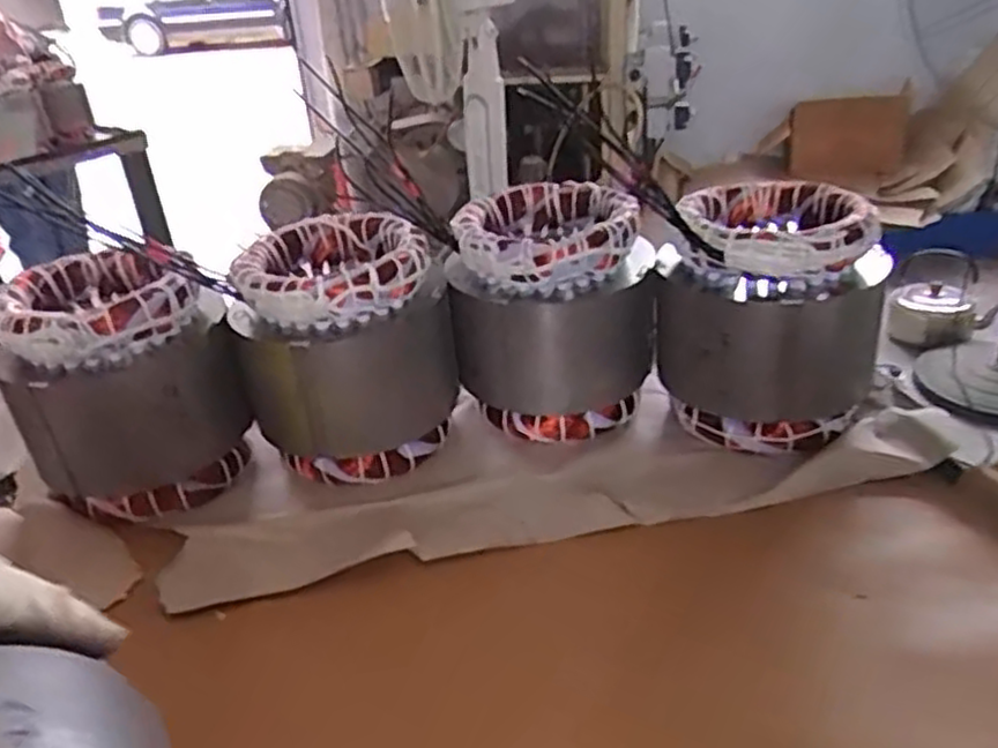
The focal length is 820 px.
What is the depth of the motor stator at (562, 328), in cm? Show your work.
Opposite edges: (549, 181), (549, 442)
Real size ≈ 20.0 cm
Apparent size = 442 − 181 = 261 px
Depth = focal length × real size ÷ apparent size = 820 × 20.0 ÷ 261 = 62.8 cm
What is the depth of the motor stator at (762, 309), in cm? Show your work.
Opposite edges: (773, 180), (773, 454)
Real size ≈ 19.5 cm
Apparent size = 454 − 180 = 274 px
Depth = focal length × real size ÷ apparent size = 820 × 19.5 ÷ 274 = 58.4 cm
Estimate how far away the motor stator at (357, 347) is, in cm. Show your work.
Opposite edges: (342, 213), (342, 483)
Real size ≈ 19.9 cm
Apparent size = 483 − 213 = 270 px
Depth = focal length × real size ÷ apparent size = 820 × 19.9 ÷ 270 = 60.4 cm
